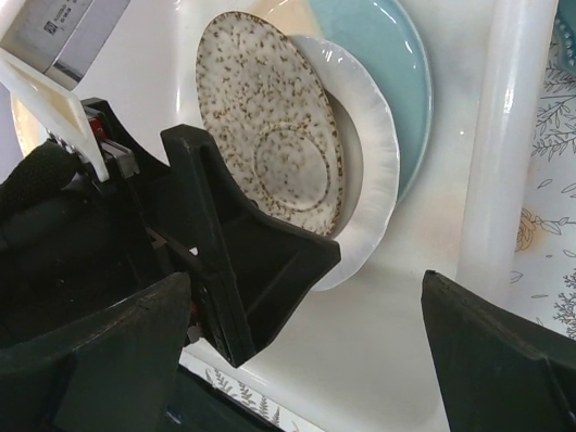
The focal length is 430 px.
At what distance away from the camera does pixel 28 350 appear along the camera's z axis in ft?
0.27

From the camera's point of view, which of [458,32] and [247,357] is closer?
[247,357]

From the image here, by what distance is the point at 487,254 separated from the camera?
5.88 inches

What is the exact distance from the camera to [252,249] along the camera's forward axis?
186 mm

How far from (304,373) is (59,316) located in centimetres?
12.7

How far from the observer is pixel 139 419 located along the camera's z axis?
10.5cm

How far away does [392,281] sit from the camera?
0.31m

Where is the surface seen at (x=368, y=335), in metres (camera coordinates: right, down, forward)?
(0.053, 0.079, 0.276)

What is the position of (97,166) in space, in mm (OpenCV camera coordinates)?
(-68, -18, 157)

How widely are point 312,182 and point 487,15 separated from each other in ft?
0.51

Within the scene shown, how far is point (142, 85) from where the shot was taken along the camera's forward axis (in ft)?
1.40

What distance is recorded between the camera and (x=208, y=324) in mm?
181

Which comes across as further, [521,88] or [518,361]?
[521,88]

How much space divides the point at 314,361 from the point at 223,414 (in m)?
0.29

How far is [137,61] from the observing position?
0.42m

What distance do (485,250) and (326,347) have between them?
13.9 centimetres

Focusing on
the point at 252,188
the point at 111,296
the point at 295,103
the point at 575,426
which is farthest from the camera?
the point at 252,188

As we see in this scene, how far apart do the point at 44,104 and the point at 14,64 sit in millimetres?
14

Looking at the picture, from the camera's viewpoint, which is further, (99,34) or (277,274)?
(277,274)

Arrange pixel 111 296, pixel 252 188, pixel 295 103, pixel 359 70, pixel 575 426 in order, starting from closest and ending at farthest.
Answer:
pixel 575 426 → pixel 111 296 → pixel 359 70 → pixel 295 103 → pixel 252 188

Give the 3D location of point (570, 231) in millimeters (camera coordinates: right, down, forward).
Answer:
(164, 9, 237)

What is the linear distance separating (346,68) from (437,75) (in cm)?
6.2

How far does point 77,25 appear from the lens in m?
0.15
